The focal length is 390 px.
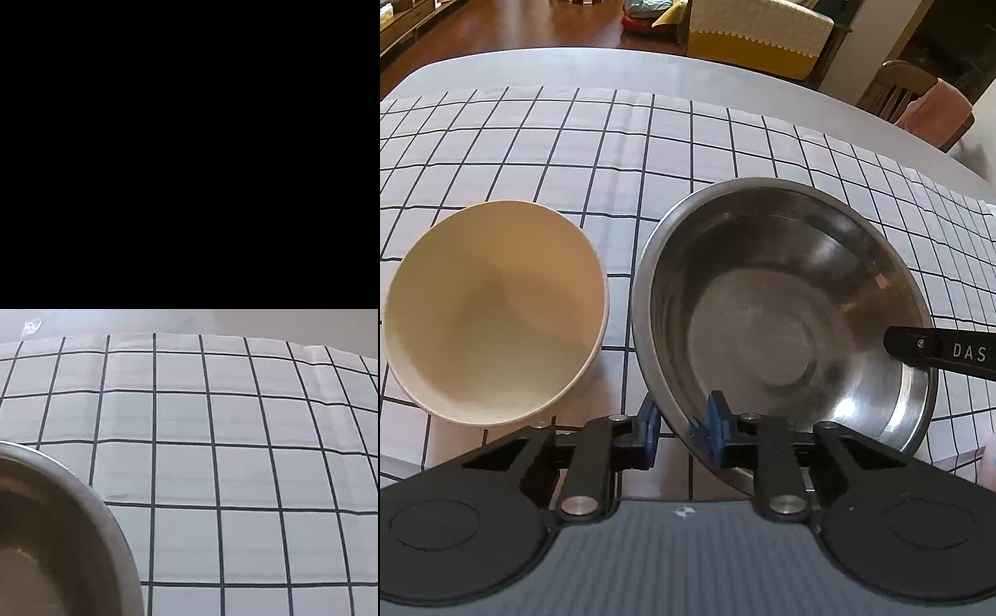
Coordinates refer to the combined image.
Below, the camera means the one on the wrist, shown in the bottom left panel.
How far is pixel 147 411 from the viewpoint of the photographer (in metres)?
0.278

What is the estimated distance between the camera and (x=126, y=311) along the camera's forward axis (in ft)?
1.168

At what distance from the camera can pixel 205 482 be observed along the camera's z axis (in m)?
0.246

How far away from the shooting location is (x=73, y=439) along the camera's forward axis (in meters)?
0.259

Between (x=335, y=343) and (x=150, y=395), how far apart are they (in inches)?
7.77

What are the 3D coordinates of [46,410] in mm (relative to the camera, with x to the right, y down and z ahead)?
(-102, -40, 274)

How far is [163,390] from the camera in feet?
0.958

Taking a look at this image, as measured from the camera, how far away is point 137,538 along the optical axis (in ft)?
0.721

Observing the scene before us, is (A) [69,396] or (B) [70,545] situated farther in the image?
(A) [69,396]

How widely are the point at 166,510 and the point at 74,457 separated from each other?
0.234ft

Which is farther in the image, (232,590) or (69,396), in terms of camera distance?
(69,396)

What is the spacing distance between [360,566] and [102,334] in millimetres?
274

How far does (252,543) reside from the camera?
0.224 meters

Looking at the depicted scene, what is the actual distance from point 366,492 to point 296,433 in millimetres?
65

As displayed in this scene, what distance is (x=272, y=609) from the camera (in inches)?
7.93

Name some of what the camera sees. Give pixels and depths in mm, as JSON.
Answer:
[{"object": "black grid", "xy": [287, 500], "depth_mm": 244}]

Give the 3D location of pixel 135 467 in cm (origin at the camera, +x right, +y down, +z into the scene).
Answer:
(-3.4, 0.3, 24.8)

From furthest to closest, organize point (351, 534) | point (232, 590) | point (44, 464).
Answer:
point (351, 534), point (232, 590), point (44, 464)
